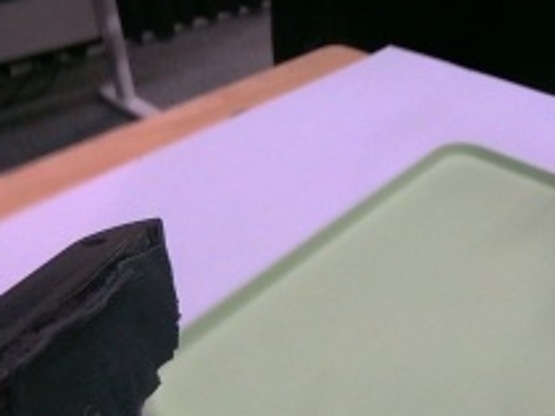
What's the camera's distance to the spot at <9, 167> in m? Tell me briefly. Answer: Maybe 1.798 meters.
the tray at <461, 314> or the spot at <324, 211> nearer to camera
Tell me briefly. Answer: Looks like the tray at <461, 314>.
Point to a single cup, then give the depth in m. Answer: The camera can't see the single cup from here.
